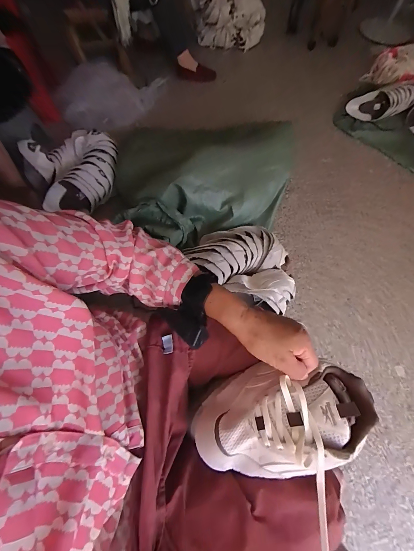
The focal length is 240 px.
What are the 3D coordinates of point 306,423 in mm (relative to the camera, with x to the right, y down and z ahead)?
(123, 182, 297)

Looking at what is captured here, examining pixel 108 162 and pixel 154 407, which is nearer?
pixel 154 407

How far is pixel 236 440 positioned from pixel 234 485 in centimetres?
6.6

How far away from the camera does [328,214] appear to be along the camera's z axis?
1.056 meters

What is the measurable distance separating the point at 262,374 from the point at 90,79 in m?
1.496

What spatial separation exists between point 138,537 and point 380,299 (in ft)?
3.248

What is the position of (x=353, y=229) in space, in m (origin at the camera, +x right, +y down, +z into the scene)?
(0.630, -0.199, 1.038)

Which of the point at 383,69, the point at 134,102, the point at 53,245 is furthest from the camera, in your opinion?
the point at 383,69

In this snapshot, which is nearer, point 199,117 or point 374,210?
point 374,210

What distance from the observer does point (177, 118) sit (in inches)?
51.50

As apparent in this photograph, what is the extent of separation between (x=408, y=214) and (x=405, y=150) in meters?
0.432

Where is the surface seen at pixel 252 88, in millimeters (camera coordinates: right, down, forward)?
(250, -1029, 1327)

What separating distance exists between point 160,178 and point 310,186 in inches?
27.13

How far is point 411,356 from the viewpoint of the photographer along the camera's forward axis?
0.826 meters

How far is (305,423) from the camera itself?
0.298 meters

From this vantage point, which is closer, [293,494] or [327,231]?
[293,494]

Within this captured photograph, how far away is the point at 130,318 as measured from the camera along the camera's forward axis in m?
0.419

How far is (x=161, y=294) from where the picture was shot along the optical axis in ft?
1.105

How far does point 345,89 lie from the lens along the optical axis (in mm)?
1380

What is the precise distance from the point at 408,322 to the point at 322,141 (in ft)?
2.991

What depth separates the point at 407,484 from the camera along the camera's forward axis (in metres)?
0.683

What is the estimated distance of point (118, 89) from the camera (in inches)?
46.24

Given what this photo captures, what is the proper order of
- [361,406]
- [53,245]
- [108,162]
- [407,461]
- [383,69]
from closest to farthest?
[53,245] < [361,406] < [407,461] < [108,162] < [383,69]
